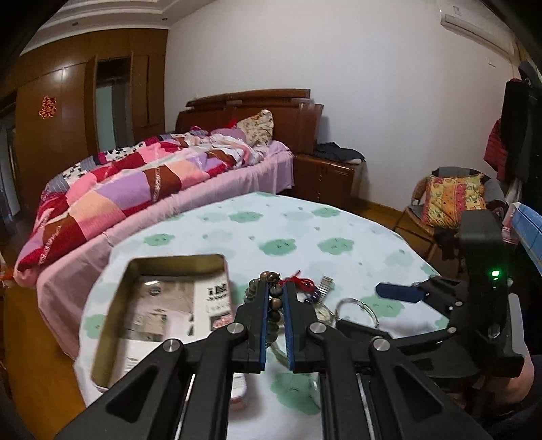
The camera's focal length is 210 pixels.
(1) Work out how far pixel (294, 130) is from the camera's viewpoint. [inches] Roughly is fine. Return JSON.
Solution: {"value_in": 65}
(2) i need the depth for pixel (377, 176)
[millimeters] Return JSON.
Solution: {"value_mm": 1684}
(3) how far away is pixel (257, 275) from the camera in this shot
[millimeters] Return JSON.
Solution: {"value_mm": 308}
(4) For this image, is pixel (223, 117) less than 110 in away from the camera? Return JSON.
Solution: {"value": true}
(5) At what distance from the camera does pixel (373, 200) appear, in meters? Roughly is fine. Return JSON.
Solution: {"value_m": 1.80}
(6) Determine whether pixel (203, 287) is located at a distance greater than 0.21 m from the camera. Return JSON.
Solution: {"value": true}
